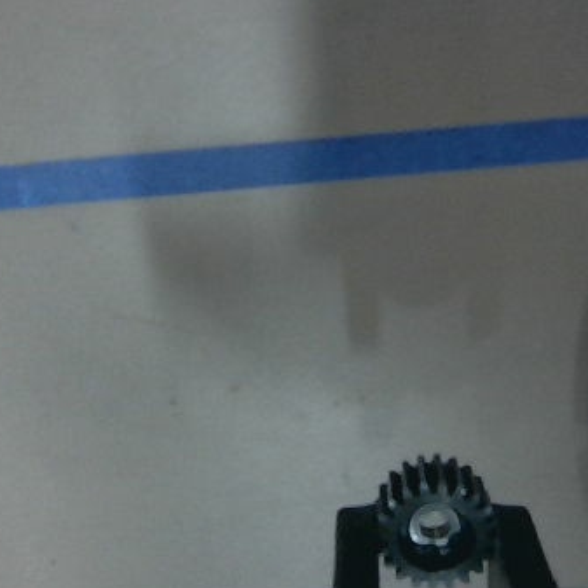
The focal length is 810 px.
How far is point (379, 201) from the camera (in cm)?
18.3
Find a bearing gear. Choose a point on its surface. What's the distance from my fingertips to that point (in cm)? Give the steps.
Where the fingertips would meet: pixel (432, 556), depth ~ 16.0 cm
Bearing gear: pixel (437, 520), depth ~ 14.9 cm
Forward = object depth - fingertip depth = 14.9 - 16.0 = -1.1 cm
Right of the fingertips ~ 0.0 cm
Down from the fingertips ~ -1.1 cm
Total distance = sqrt(forward**2 + right**2 + down**2) = sqrt((-1.1)**2 + 0.0**2 + (-1.1)**2) = 1.6 cm
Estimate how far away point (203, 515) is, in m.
0.207
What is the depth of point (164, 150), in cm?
17.7
